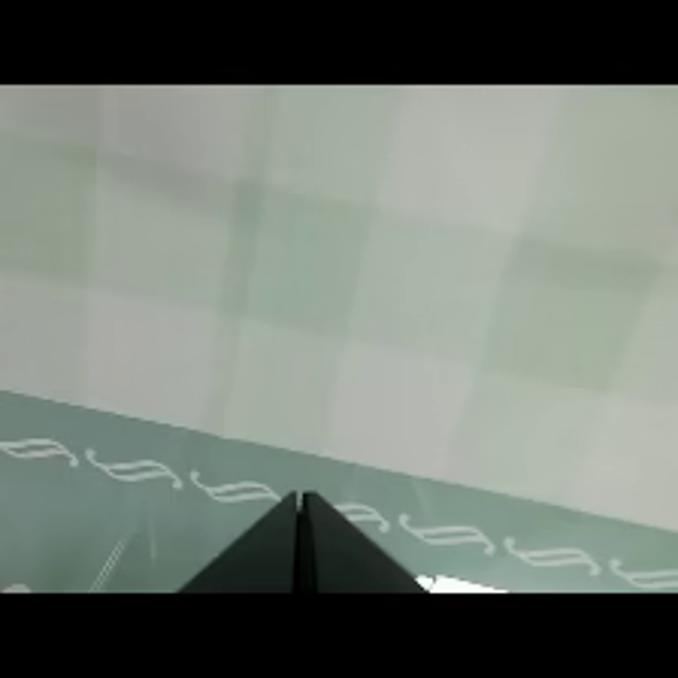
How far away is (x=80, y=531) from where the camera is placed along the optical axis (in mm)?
273

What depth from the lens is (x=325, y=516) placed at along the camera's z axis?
17.4cm

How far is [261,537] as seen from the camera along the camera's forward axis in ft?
0.521

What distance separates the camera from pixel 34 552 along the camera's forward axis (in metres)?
0.276
